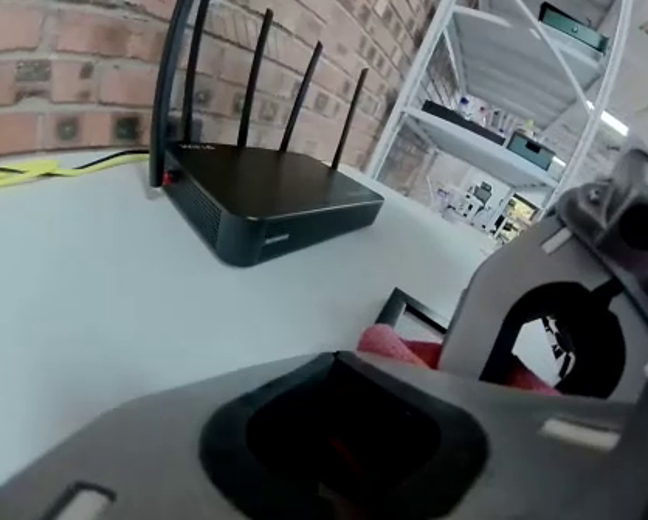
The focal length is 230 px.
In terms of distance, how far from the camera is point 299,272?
0.195 m

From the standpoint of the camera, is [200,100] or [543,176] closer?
[200,100]

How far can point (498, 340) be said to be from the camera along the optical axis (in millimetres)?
75

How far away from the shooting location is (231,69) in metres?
0.299

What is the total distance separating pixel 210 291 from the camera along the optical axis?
0.145 meters

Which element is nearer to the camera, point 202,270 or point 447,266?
point 202,270

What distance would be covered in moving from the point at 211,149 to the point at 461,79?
60.61 inches

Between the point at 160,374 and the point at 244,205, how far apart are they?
0.114 m

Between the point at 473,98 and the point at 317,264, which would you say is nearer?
the point at 317,264

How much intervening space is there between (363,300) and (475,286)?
11.5 cm

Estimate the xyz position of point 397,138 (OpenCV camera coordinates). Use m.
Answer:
(0.332, -0.546, 0.947)

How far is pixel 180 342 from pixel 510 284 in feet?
0.509

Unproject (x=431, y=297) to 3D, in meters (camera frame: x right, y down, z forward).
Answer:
(0.115, 0.041, 0.237)

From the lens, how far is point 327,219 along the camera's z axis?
0.225 meters

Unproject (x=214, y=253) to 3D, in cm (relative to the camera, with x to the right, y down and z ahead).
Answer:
(-8.4, -0.4, 17.3)

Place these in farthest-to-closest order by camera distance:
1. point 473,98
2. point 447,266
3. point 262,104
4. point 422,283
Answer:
point 473,98, point 262,104, point 447,266, point 422,283

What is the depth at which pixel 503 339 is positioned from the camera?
7.6cm

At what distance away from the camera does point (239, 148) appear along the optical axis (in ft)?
0.913

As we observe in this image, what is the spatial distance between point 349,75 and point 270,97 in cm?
25.6

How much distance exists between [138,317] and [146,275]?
34mm

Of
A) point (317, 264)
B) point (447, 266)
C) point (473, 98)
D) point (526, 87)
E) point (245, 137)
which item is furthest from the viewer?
point (473, 98)

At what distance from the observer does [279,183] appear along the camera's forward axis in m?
0.219

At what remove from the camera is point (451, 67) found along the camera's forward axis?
92.7cm
